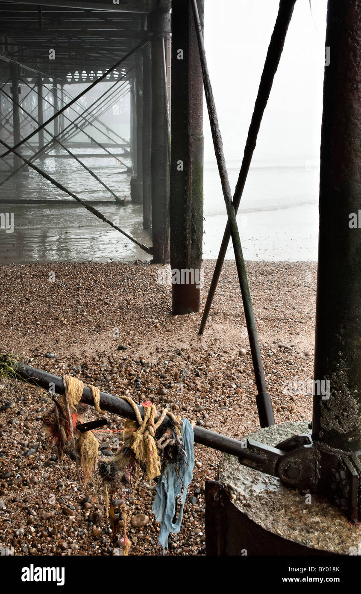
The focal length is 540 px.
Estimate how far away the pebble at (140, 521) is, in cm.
300.4
